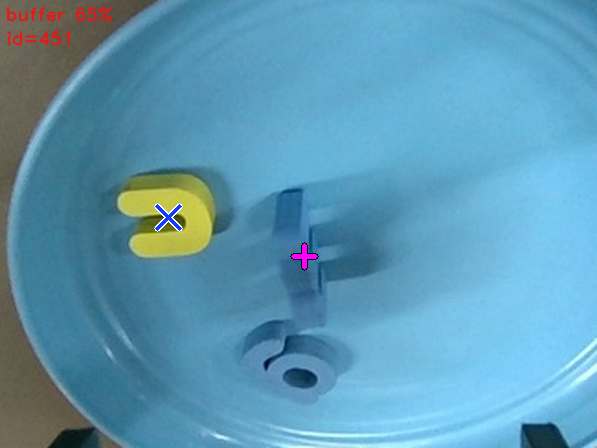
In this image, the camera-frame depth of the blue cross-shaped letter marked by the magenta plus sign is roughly 8 in.
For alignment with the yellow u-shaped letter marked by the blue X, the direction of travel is left.
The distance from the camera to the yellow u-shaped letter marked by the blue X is 8 in.
